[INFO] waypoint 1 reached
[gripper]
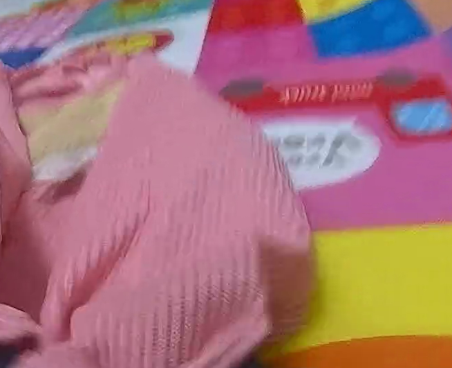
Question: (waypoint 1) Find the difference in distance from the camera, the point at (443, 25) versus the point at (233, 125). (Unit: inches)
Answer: 6.2

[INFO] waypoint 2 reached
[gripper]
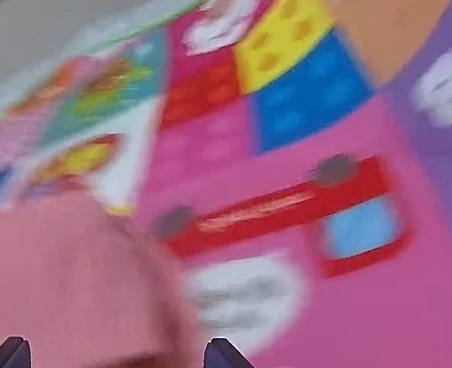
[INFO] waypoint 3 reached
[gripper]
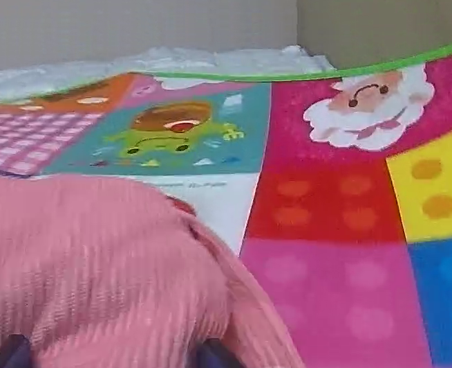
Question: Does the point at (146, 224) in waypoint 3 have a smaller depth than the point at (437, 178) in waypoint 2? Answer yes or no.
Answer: Yes

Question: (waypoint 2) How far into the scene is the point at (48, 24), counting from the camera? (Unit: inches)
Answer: 79.2

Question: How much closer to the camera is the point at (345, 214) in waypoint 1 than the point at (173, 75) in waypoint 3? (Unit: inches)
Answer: 17.1

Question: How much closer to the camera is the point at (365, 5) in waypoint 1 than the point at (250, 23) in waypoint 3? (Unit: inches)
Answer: 59.6

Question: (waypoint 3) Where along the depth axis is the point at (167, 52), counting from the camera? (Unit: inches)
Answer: 42.3

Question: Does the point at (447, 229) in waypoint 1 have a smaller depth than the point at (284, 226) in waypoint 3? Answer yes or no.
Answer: Yes

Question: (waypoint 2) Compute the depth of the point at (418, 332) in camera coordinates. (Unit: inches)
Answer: 7.5

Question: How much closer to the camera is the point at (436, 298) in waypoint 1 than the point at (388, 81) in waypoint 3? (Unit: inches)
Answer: 10.5

